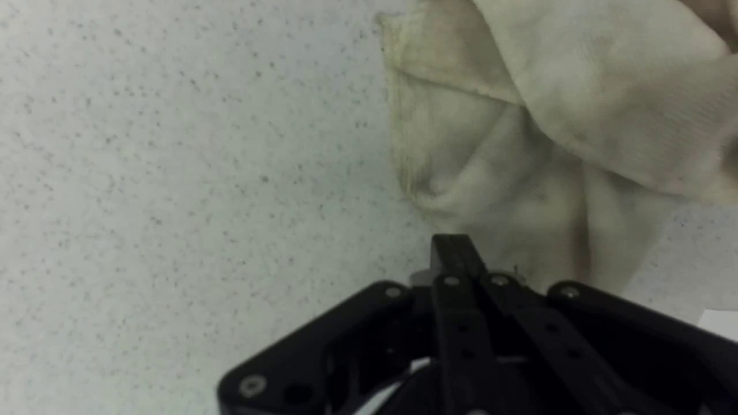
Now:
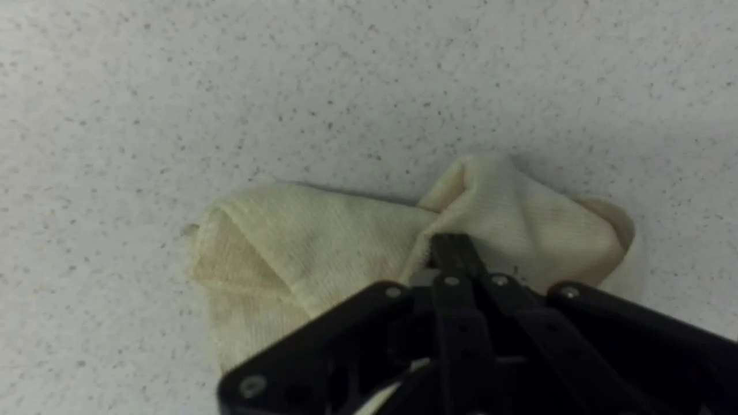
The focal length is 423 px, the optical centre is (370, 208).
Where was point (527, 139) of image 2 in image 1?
out of view
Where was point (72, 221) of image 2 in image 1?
[261, 18]
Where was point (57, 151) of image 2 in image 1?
out of view
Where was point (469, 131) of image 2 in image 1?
out of view
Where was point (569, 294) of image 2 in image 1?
on the gripper
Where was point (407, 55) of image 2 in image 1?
out of view
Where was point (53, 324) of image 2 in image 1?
[241, 134]
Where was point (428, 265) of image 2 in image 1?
moved
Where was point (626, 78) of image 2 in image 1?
out of view
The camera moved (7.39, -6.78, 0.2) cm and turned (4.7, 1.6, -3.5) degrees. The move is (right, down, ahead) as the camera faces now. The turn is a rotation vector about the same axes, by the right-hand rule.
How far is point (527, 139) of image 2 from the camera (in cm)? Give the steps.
In image 1: out of view, so can't triangulate
Depth ≈ 19.2 cm
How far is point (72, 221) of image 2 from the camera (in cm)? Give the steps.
In image 1: (261, 18)
Lens distortion: small
Without the rotation = (261, 18) rotated by (-4.7, -1.6, 3.5) degrees = (263, 51)
Parallax in x = 263 - 72 = 191 px
Pixels from centre = 263 - 370 = -107 px
Depth = (focal length * move right - pixels from centre * move ahead) / parallax = (423 * 7.39 - (-107) * 0.2) / 191 = (3125.97 - (-21.4)) / 191 = 3147.37 / 191 = 16.5 cm
